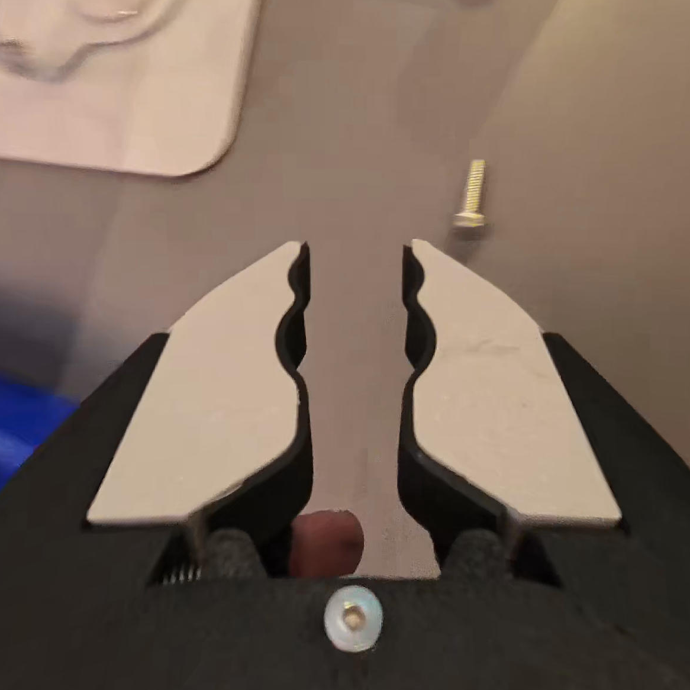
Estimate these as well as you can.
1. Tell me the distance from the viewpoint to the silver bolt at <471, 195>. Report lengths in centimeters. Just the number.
21.7
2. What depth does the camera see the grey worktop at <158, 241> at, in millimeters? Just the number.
256
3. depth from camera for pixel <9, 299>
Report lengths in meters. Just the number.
0.272
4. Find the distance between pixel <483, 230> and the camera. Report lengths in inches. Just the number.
8.9
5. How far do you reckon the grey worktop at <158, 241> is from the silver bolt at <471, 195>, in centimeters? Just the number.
16.6
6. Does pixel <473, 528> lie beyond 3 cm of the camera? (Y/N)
Y.
